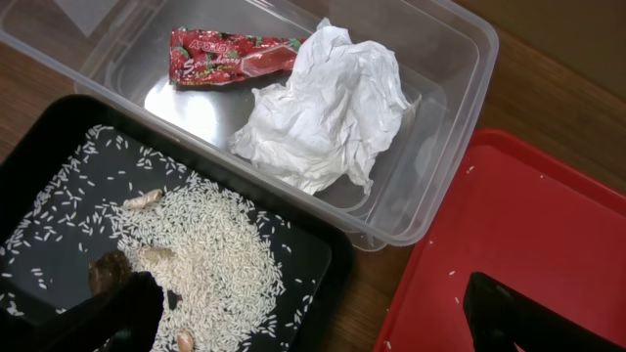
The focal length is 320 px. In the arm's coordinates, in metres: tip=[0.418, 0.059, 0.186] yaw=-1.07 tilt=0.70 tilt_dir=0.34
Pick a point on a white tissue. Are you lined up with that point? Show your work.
White tissue: pixel (323, 125)
Going straight down, the gripper lands at: (283, 263)
Offset right in the picture ~ 0.028 m
Offset up in the picture ~ 0.114 m
Picture right, in the arm's axes = (cos(yaw), sin(yaw)) = (cos(-1.07), sin(-1.07)) = (0.480, -0.877)
Picture up, in the arm's axes = (-sin(yaw), cos(yaw)) = (0.877, 0.480)
Move = offset right * picture right + offset up * picture up = 0.028 * (0.480, -0.877) + 0.114 * (0.877, 0.480) = (0.113, 0.030) m
Target = tip + move = (0.418, 0.059) + (0.113, 0.030) = (0.531, 0.089) m
Length of the move = sqrt(0.113**2 + 0.030**2) = 0.117 m
Lined up (within 0.02 m)? 0.117 >= 0.02, so no
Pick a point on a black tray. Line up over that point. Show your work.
Black tray: pixel (318, 260)
Going straight down, the gripper lands at: (283, 263)
Offset right in the picture ~ 0.031 m
Offset up in the picture ~ 0.003 m
Picture right, in the arm's axes = (cos(yaw), sin(yaw)) = (cos(-1.07), sin(-1.07)) = (0.480, -0.877)
Picture up, in the arm's axes = (-sin(yaw), cos(yaw)) = (0.877, 0.480)
Move = offset right * picture right + offset up * picture up = 0.031 * (0.480, -0.877) + 0.003 * (0.877, 0.480) = (0.018, -0.026) m
Target = tip + move = (0.418, 0.059) + (0.018, -0.026) = (0.436, 0.033) m
Length of the move = sqrt(0.018**2 + (-0.026)**2) = 0.032 m
Already lined up (within 0.02 m)? 0.032 >= 0.02, so no
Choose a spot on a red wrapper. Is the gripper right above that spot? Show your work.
Red wrapper: pixel (216, 58)
Going straight down, the gripper lands at: (283, 263)
Offset right in the picture ~ -0.069 m
Offset up in the picture ~ 0.189 m
Picture right, in the arm's axes = (cos(yaw), sin(yaw)) = (cos(-1.07), sin(-1.07)) = (0.480, -0.877)
Picture up, in the arm's axes = (-sin(yaw), cos(yaw)) = (0.877, 0.480)
Move = offset right * picture right + offset up * picture up = -0.069 * (0.480, -0.877) + 0.189 * (0.877, 0.480) = (0.133, 0.151) m
Target = tip + move = (0.418, 0.059) + (0.133, 0.151) = (0.551, 0.210) m
Length of the move = sqrt(0.133**2 + 0.151**2) = 0.201 m
Lined up (within 0.02 m)? 0.201 >= 0.02, so no
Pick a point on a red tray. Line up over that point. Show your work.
Red tray: pixel (529, 228)
Going straight down, the gripper lands at: (283, 263)
Offset right in the picture ~ 0.248 m
Offset up in the picture ~ 0.035 m
Picture right, in the arm's axes = (cos(yaw), sin(yaw)) = (cos(-1.07), sin(-1.07)) = (0.480, -0.877)
Picture up, in the arm's axes = (-sin(yaw), cos(yaw)) = (0.877, 0.480)
Move = offset right * picture right + offset up * picture up = 0.248 * (0.480, -0.877) + 0.035 * (0.877, 0.480) = (0.150, -0.201) m
Target = tip + move = (0.418, 0.059) + (0.150, -0.201) = (0.568, -0.142) m
Length of the move = sqrt(0.150**2 + (-0.201)**2) = 0.251 m
Already lined up (within 0.02 m)? 0.251 >= 0.02, so no
